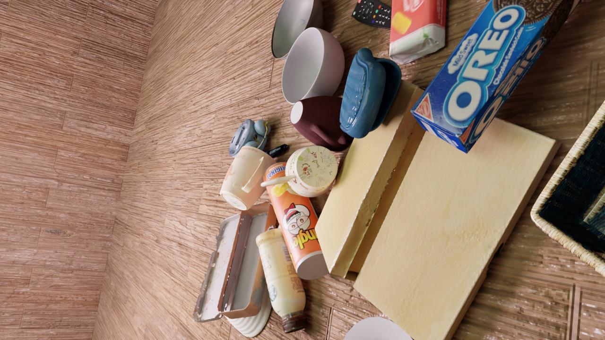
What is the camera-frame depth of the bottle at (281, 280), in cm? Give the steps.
Edge pixels: (268, 229), (297, 330)
Real size across the view ~ 17.1 cm
Size in pixels = sqrt((297 - 268)**2 + (330 - 229)**2) = 105 px
Focal length ~ 430 px
Distance = focal length * real size / size in pixels = 430 * 17.1 / 105 = 70.0 cm
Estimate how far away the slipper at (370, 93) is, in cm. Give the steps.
Edge pixels: (382, 58), (353, 138)
Real size across the view ~ 10.0 cm
Size in pixels = sqrt((382 - 353)**2 + (138 - 58)**2) = 85 px
Distance = focal length * real size / size in pixels = 430 * 10.0 / 85 = 50.6 cm
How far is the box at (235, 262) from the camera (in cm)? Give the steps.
Edge pixels: (263, 203), (228, 318)
Real size across the view ~ 22.1 cm
Size in pixels = sqrt((263 - 228)**2 + (318 - 203)**2) = 120 px
Distance = focal length * real size / size in pixels = 430 * 22.1 / 120 = 79.2 cm
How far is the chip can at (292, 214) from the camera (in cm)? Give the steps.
Edge pixels: (276, 162), (318, 278)
Real size across the view ~ 20.3 cm
Size in pixels = sqrt((318 - 276)**2 + (278 - 162)**2) = 123 px
Distance = focal length * real size / size in pixels = 430 * 20.3 / 123 = 71.0 cm
